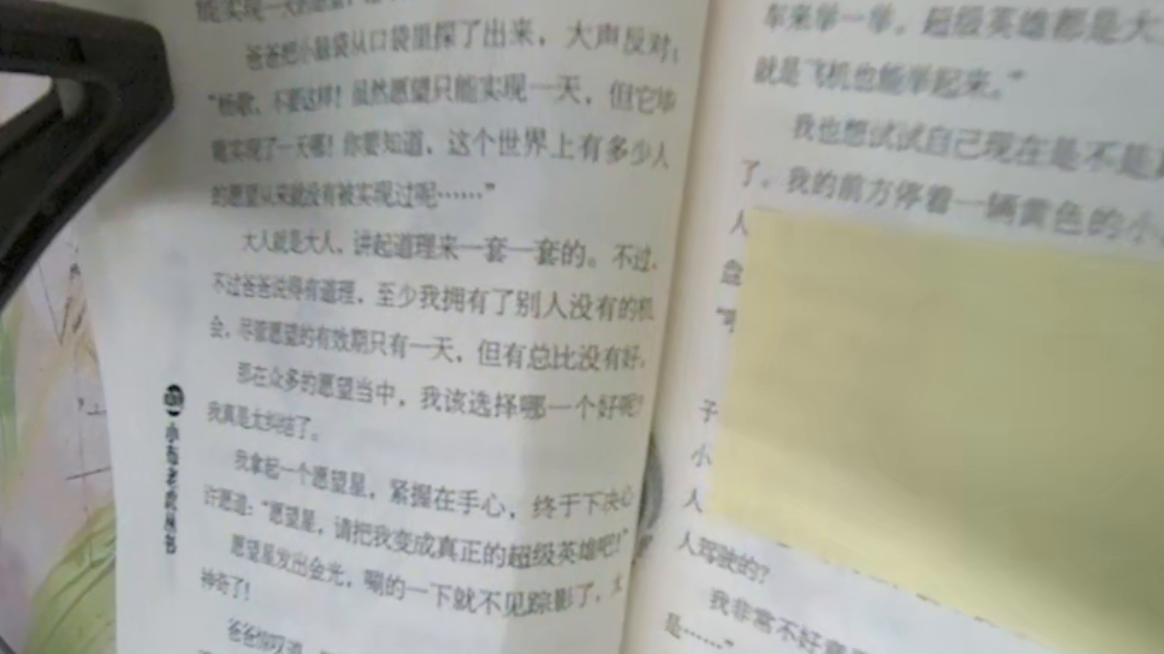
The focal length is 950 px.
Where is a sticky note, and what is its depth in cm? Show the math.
Position in the image: (993, 432)
Edge pixels: (934, 600), (1036, 245)
Size in the image = √((1036 - 934)² + (600 - 245)²) = 369 px
Real size ≈ 5.0 cm
Depth = focal length × real size / size in the image = 950 × 5.0 / 369 = 12.9 cm
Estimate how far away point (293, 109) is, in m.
0.170
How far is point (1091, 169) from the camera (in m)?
0.126
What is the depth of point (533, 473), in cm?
16.3
